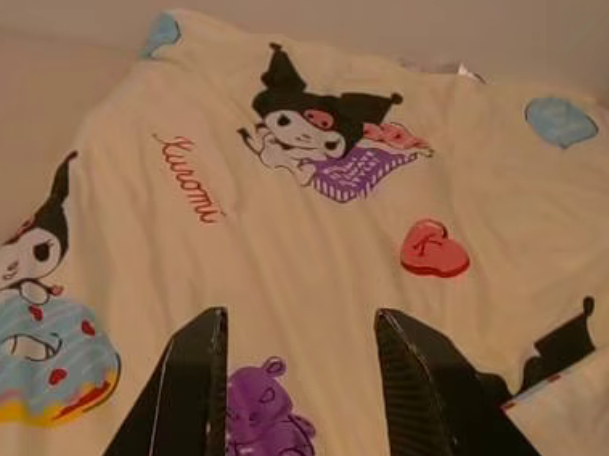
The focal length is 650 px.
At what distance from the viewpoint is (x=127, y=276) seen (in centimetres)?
56.4

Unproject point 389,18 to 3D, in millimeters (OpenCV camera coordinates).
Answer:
(112, -282, 910)

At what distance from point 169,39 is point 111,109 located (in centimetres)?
18.1

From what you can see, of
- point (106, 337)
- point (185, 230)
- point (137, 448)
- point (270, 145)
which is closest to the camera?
point (137, 448)

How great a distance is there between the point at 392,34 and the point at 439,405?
89.3 centimetres

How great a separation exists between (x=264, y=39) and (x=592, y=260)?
1.669 ft

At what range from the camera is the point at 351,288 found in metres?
0.617

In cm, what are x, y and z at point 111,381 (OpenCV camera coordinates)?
(-14.6, 11.6, 48.4)

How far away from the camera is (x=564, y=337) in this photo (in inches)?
22.89

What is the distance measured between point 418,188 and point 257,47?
1.040 feet

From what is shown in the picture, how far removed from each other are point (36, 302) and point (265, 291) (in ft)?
0.654

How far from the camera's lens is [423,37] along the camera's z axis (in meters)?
0.922

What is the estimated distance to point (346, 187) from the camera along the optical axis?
0.734 m

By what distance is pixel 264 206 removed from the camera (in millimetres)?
689

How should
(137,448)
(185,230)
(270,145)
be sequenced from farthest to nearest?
(270,145)
(185,230)
(137,448)

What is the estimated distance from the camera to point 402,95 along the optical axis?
880mm

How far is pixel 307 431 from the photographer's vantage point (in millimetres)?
483

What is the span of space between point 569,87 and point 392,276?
48.1 cm

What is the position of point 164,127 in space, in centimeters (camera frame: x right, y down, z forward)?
(-16.1, -11.4, 74.5)

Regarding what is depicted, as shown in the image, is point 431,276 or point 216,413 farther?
point 431,276

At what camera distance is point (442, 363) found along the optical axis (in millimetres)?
90

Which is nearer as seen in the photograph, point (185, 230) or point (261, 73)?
point (185, 230)
